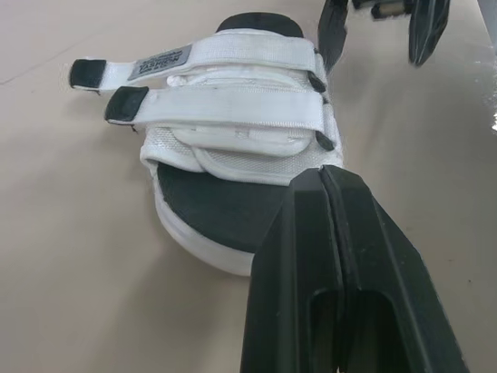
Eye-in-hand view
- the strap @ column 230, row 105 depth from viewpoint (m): 0.17
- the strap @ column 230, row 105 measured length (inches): 4
